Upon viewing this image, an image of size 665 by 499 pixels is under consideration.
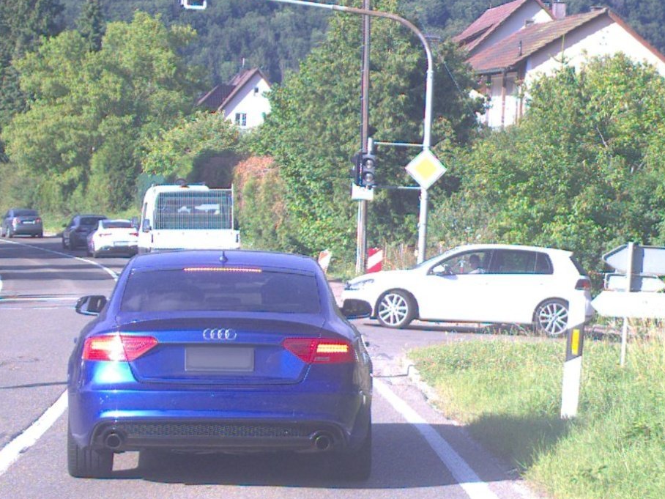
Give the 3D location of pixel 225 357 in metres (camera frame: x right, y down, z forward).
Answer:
(-0.60, 0.60, 14.18)

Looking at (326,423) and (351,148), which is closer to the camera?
(326,423)

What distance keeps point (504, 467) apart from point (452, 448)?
134 centimetres

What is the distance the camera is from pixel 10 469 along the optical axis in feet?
50.9

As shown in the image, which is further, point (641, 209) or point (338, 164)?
point (338, 164)

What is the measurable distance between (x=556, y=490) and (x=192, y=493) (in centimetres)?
216

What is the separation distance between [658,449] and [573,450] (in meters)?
1.07

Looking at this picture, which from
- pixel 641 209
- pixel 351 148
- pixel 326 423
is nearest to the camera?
pixel 326 423

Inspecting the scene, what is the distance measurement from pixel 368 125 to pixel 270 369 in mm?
57317

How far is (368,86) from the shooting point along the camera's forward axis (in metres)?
72.0

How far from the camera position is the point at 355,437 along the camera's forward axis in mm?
14327

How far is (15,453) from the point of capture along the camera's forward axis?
1655cm

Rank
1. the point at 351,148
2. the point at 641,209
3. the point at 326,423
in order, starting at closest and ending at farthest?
the point at 326,423 → the point at 641,209 → the point at 351,148

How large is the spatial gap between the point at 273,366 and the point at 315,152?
63836 mm

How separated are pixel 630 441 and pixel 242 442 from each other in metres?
2.82

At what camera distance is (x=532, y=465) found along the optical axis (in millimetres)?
16124

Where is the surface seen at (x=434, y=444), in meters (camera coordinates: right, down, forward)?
(0.73, 1.37, 17.80)

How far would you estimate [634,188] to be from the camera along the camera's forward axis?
46976 millimetres

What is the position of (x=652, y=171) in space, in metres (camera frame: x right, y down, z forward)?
(5.97, -1.44, 46.68)

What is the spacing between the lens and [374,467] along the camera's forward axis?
578 inches

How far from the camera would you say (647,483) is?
13588 millimetres

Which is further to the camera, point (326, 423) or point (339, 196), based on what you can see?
point (339, 196)

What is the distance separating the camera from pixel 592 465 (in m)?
14.7
